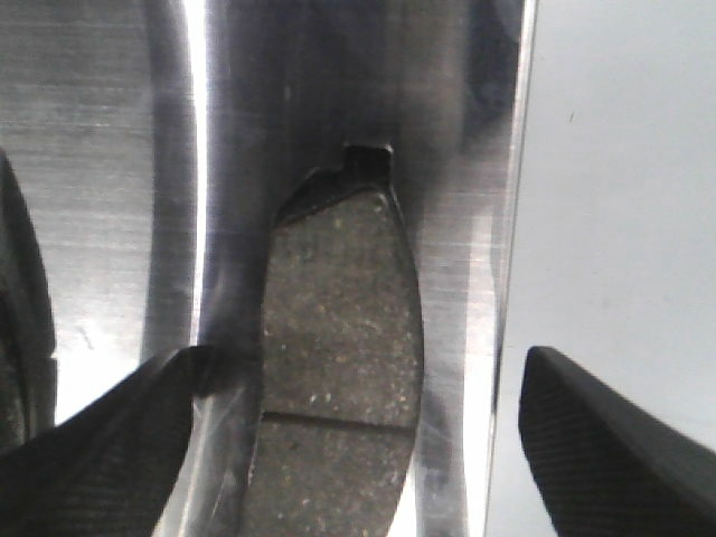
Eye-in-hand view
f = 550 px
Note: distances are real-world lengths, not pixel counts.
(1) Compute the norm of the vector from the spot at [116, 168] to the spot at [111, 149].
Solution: 0.4 cm
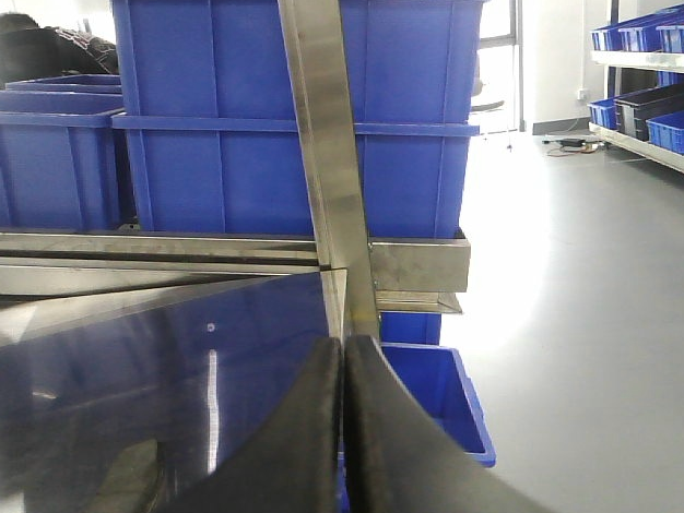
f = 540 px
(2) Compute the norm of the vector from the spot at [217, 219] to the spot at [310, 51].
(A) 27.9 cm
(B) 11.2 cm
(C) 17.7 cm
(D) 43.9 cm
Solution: A
